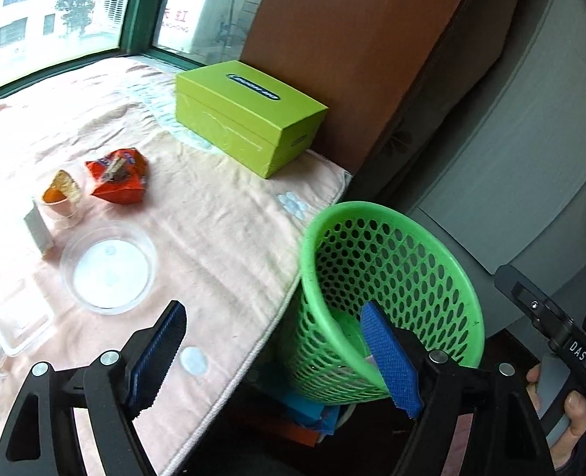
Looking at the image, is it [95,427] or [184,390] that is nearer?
[95,427]

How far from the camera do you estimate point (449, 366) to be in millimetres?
67

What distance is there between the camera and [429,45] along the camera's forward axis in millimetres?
290

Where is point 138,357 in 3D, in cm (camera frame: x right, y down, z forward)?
(-4.7, 3.7, 6.6)

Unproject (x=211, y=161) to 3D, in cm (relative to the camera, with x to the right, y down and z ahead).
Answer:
(-11.5, -10.8, 35.5)

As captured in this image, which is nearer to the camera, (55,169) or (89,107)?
(55,169)

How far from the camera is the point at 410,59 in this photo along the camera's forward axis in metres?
0.32

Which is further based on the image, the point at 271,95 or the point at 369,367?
the point at 271,95

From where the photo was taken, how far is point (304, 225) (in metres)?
0.34

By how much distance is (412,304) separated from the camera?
409 mm

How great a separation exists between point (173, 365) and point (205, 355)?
0.03 metres

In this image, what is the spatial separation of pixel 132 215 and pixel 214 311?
0.456ft

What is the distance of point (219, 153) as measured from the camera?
1.236 feet

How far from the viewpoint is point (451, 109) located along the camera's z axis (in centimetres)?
57.9

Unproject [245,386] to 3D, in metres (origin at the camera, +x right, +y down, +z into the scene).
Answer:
(-0.073, 0.243, 0.386)

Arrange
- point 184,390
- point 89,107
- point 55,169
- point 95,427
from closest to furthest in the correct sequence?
point 95,427 < point 184,390 < point 55,169 < point 89,107

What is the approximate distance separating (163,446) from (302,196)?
34.1 cm

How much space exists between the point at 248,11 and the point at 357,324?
1237 mm

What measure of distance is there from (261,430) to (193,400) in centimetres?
31.1

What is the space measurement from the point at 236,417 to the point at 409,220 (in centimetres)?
43.2

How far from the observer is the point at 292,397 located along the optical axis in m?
0.38

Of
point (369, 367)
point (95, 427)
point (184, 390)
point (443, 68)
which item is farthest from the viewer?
point (443, 68)

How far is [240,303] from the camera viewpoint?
0.788 ft
